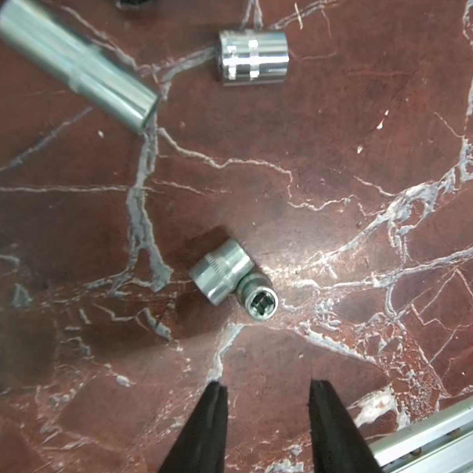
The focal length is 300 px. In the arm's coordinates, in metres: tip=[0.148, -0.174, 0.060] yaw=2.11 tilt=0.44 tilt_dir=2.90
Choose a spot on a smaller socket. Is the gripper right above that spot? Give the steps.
Smaller socket: at (257, 297)
Spot straight below the gripper: (233, 318)
Gap right in the image: about 0.007 m
Gap up in the image: about 0.017 m
Image right, in the arm's axes = (cos(yaw), sin(yaw)) = (cos(2.11), sin(2.11)) = (-0.513, 0.858)
Image up, in the arm's axes = (-sin(yaw), cos(yaw)) = (-0.858, -0.513)
Move = gap right * image right + gap up * image up = 0.007 * (-0.513, 0.858) + 0.017 * (-0.858, -0.513) = (-0.018, -0.003) m
Goal = tip + move = (0.148, -0.174) + (-0.018, -0.003) = (0.130, -0.177) m
Length of the move = sqrt((-0.018)^2 + (-0.003)^2) = 0.018 m
Lined up (within 0.02 m)? 0.018 < 0.02, so yes
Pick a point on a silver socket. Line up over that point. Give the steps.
Silver socket: at (221, 269)
Spot straight below the gripper: (233, 318)
Gap right in the image: about -0.008 m
Gap up in the image: about 0.028 m
Image right, in the arm's axes = (cos(yaw), sin(yaw)) = (cos(2.11), sin(2.11)) = (-0.513, 0.858)
Image up, in the arm's axes = (-sin(yaw), cos(yaw)) = (-0.858, -0.513)
Move = gap right * image right + gap up * image up = -0.008 * (-0.513, 0.858) + 0.028 * (-0.858, -0.513) = (-0.020, -0.021) m
Goal = tip + move = (0.148, -0.174) + (-0.020, -0.021) = (0.128, -0.195) m
Length of the move = sqrt((-0.020)^2 + (-0.021)^2) = 0.029 m
Lined up already (within 0.02 m)? 0.029 >= 0.02, so no
